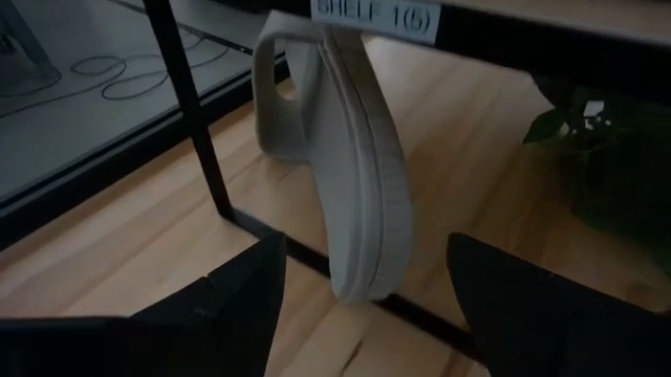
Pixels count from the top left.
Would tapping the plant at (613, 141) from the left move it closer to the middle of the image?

no

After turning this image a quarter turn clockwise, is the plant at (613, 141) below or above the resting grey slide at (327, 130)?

below

